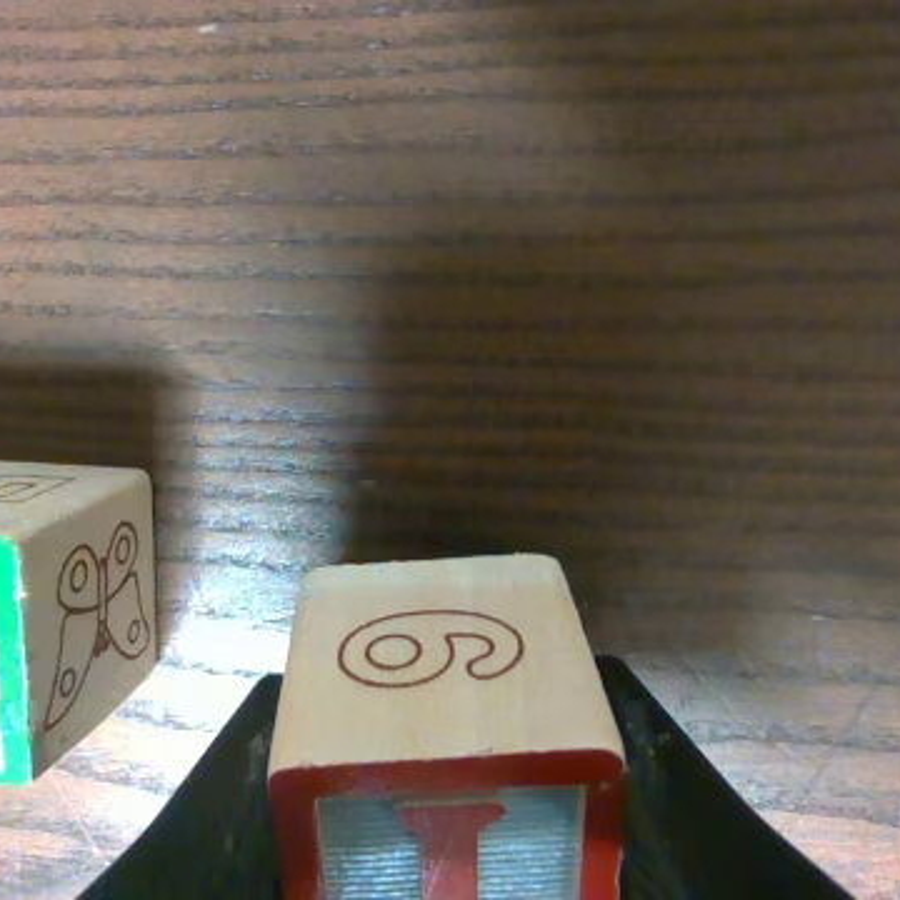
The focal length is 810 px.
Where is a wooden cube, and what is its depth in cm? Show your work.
Pixel: (446, 773)
Opposite edges: (276, 727), (613, 727)
Size in the image = 613 - 276 = 337 px
Actual size: about 3.0 cm
Depth = focal length * actual size / size in the image = 810 * 3.0 / 337 = 7.2 cm
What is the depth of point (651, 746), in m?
0.071
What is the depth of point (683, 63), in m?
0.092
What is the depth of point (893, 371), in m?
0.095
